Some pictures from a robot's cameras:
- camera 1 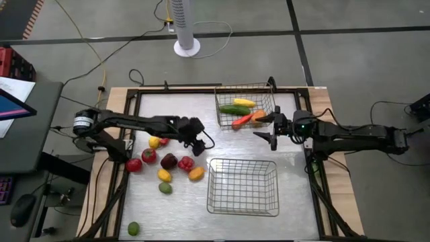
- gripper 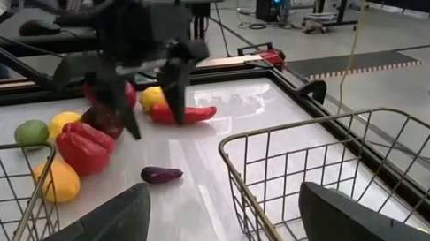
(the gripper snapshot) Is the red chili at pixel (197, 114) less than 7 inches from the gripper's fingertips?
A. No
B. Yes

A.

